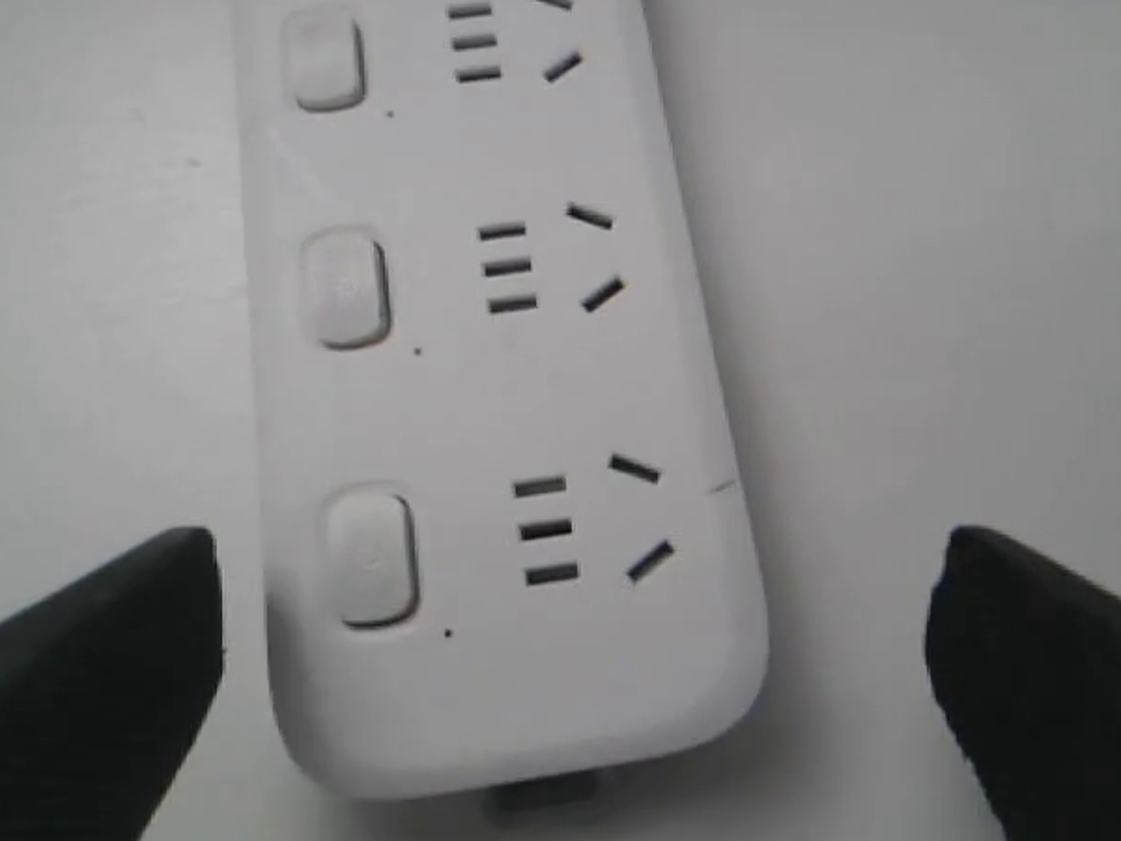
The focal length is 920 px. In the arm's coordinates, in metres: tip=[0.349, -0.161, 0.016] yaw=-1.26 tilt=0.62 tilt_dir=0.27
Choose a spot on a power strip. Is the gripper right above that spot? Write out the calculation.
Power strip: at (516, 589)
Spot straight below the gripper: (586, 629)
Gap right in the picture ≈ -0.009 m
Gap up in the picture ≈ 0.005 m
Picture right, in the arm's axes = (cos(yaw), sin(yaw)) = (cos(-1.26), sin(-1.26)) = (0.306, -0.952)
Picture up, in the arm's axes = (-sin(yaw), cos(yaw)) = (0.952, 0.306)
Move = gap right · picture right + gap up · picture up = -0.009 · (0.306, -0.952) + 0.005 · (0.952, 0.306) = (0.002, 0.010) m
Target = tip + move = (0.349, -0.161) + (0.002, 0.010) = (0.351, -0.151) m
Distance to move = √(0.002² + 0.010²) = 0.010 m
Lined up (within 0.02 m)? 0.010 < 0.02, so yes
